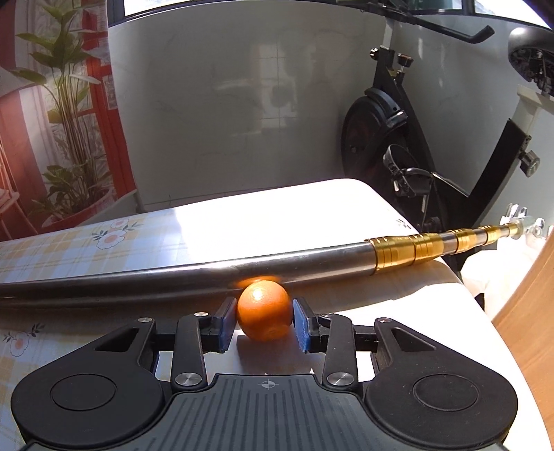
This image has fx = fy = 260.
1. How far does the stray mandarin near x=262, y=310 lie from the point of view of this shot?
Approximately 13.3 centimeters.
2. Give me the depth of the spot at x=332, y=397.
Approximately 5.0 centimeters.
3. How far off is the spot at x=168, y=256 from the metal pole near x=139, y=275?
Approximately 6.0 centimeters.
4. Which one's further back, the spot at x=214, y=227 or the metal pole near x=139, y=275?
The spot at x=214, y=227.
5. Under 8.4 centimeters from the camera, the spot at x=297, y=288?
No.
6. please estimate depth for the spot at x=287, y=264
Approximately 18.6 centimeters.
